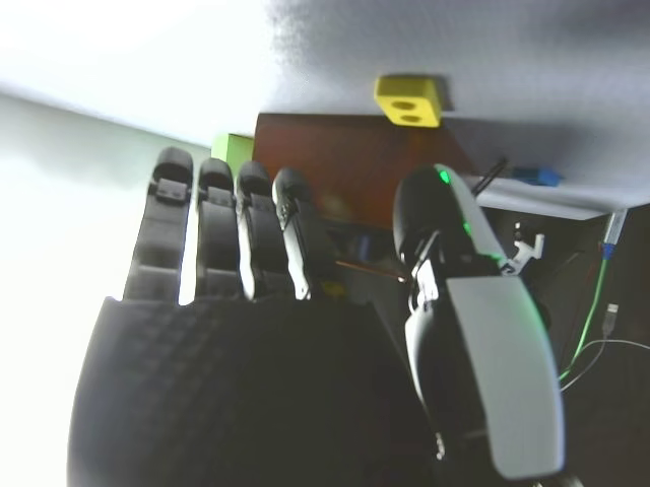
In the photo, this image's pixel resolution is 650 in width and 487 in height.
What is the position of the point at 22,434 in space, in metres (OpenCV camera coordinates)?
(-0.408, 0.233, 0.403)

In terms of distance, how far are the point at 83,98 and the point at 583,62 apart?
1.115 ft

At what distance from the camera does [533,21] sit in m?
0.082

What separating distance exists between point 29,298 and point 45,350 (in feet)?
0.242

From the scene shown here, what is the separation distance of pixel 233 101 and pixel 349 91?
9.1cm

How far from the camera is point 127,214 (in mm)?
408

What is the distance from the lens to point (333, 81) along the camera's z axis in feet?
0.490

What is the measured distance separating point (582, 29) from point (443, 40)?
0.038 meters

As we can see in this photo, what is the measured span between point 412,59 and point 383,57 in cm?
1.1

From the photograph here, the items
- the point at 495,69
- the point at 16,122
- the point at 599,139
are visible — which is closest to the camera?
the point at 495,69

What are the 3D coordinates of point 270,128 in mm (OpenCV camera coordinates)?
(-38, -89, 216)

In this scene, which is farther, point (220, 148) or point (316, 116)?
point (220, 148)

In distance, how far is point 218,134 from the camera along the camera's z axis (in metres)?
0.331

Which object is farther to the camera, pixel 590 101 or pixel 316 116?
pixel 316 116

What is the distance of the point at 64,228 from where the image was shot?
0.367 m

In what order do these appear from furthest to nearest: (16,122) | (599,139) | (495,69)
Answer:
(16,122), (599,139), (495,69)

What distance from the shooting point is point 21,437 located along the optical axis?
0.404 meters

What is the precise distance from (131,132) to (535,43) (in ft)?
1.380

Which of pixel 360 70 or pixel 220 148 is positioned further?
pixel 220 148

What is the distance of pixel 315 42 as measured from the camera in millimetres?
115

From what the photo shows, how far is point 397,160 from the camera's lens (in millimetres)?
182

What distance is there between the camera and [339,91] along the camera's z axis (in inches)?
6.29

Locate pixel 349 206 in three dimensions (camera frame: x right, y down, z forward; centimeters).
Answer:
(1.4, -3.2, 19.2)
